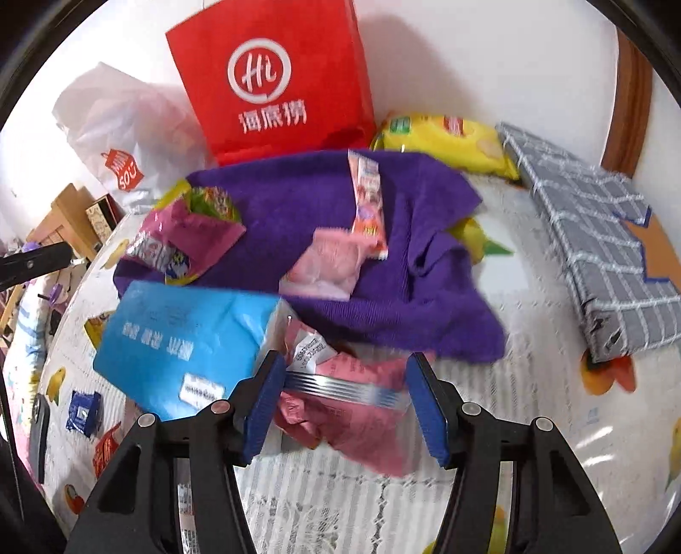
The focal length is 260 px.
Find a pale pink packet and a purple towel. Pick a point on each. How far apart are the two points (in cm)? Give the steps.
Pale pink packet: at (327, 270), depth ≈ 18.2 cm
Purple towel: at (417, 298), depth ≈ 14.8 cm
Difference across the image ≈ 5.7 cm
Depth difference = 18.2 - 14.8 = 3.4 cm
Straight-line distance = sqrt(difference across the image^2 + depth difference^2) = sqrt(5.7^2 + 3.4^2) = 6.6 cm
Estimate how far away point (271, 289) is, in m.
0.205
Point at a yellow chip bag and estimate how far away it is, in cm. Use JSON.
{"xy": [467, 145], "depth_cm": 26.0}
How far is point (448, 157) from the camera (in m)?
0.266
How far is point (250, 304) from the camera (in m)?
0.131
